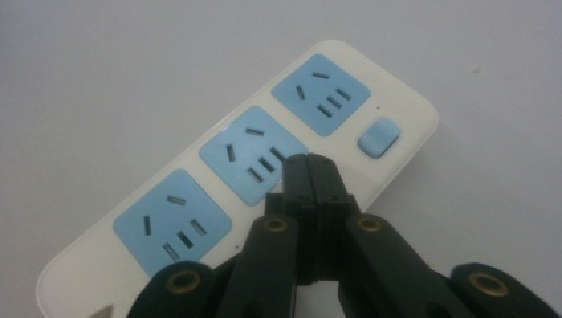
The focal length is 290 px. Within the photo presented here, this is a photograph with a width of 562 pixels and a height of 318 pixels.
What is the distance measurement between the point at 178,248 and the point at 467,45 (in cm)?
20.3

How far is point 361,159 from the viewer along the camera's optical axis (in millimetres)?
119

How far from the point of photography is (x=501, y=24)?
18.8cm

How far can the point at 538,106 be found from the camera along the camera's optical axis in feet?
0.54

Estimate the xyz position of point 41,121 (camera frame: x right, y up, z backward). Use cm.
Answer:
(-13.5, 2.1, -16.2)

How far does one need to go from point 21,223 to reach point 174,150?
0.08 metres

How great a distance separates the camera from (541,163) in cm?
15.0

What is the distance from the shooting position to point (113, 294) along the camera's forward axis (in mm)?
100

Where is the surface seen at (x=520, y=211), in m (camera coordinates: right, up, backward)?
(0.118, -0.026, -0.141)

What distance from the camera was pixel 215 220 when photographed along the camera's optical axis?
109 millimetres

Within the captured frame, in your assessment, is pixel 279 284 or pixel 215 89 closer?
pixel 279 284

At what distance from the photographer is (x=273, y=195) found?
0.09 metres

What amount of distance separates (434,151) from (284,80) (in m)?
0.09

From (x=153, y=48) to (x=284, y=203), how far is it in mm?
156

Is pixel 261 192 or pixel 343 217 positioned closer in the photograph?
pixel 343 217

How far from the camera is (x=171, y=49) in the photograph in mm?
182

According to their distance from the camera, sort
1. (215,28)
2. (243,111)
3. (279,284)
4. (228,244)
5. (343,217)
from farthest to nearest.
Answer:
(215,28) > (243,111) > (228,244) > (343,217) > (279,284)
